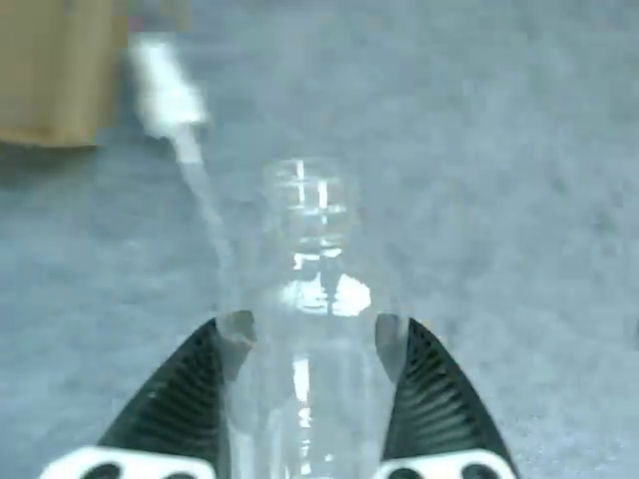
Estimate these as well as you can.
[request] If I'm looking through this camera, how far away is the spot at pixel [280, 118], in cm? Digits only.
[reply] 21.7
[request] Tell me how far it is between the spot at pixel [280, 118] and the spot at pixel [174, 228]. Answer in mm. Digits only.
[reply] 73
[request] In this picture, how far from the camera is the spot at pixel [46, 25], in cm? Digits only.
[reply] 19.4
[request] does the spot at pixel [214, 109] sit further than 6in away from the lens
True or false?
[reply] true
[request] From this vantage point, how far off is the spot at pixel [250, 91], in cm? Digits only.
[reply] 21.3
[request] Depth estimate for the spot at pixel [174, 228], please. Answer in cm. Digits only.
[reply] 21.5
